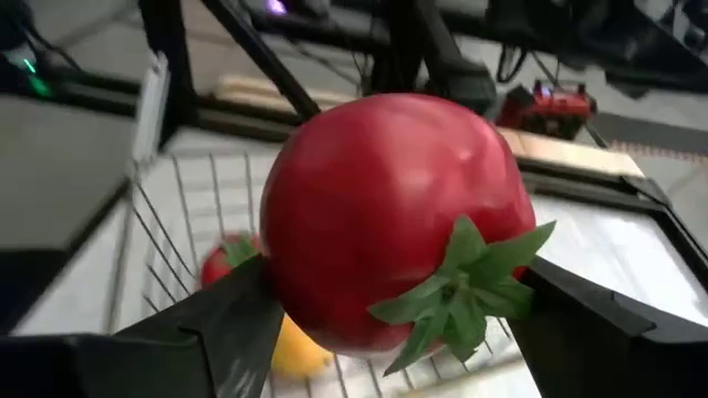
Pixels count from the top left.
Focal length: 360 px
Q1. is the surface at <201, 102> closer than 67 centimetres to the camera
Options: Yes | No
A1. Yes

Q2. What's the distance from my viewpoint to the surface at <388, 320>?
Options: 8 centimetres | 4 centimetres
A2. 8 centimetres

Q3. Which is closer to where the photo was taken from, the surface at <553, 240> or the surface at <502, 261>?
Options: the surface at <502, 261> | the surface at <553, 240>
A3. the surface at <502, 261>

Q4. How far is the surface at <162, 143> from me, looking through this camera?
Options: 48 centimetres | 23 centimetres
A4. 48 centimetres

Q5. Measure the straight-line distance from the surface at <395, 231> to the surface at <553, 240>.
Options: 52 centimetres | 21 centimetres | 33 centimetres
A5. 52 centimetres

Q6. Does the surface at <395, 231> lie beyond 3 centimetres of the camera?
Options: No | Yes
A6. Yes

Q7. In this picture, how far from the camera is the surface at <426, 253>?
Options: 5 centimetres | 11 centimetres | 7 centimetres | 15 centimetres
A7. 7 centimetres

